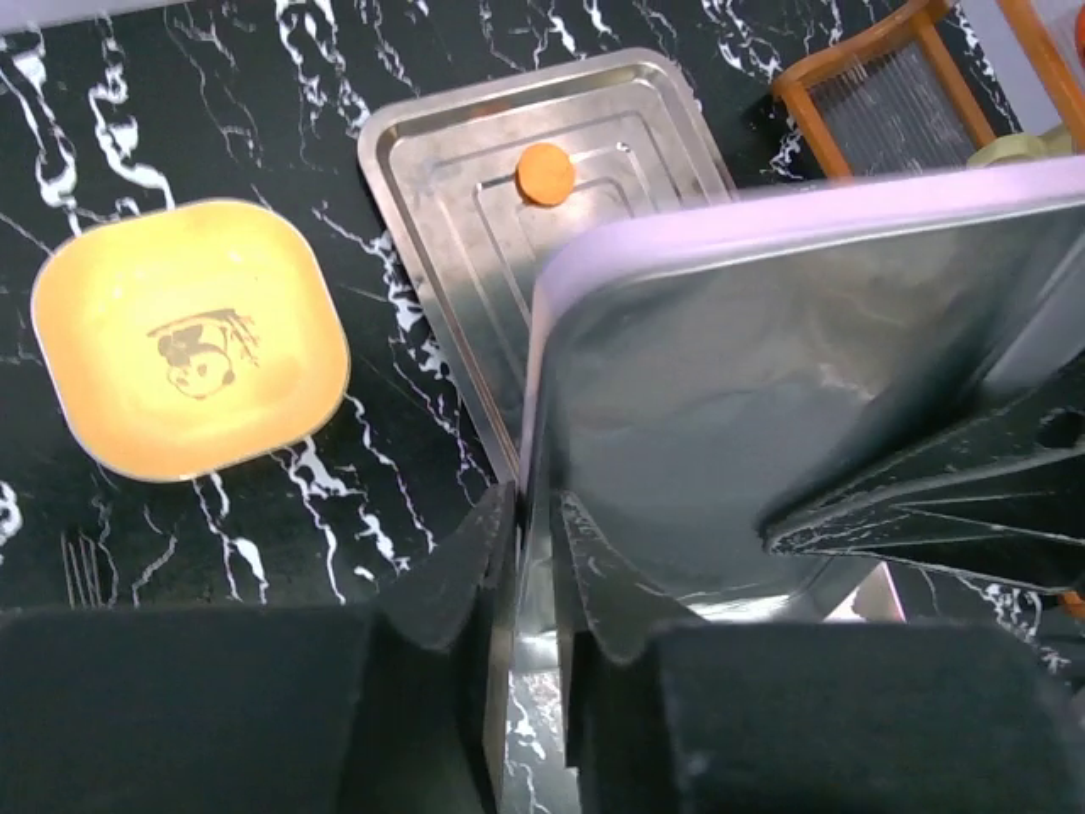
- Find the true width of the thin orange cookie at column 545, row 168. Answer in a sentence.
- The thin orange cookie at column 545, row 168 is approximately 41 mm in width.
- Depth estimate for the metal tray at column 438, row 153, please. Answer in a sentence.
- The camera depth at the metal tray at column 438, row 153 is 447 mm.
